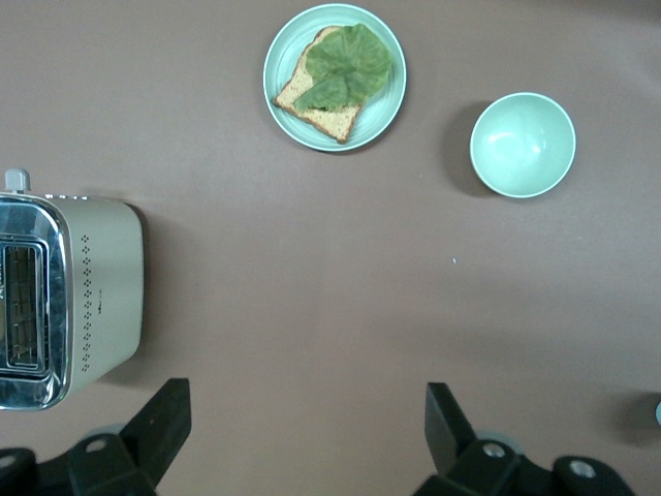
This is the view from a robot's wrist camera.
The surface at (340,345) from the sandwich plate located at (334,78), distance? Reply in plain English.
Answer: My estimate is 38.6 centimeters.
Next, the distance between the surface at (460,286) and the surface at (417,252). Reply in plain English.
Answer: 8.1 centimeters
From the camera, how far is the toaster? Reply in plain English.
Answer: That's 44.6 centimeters.
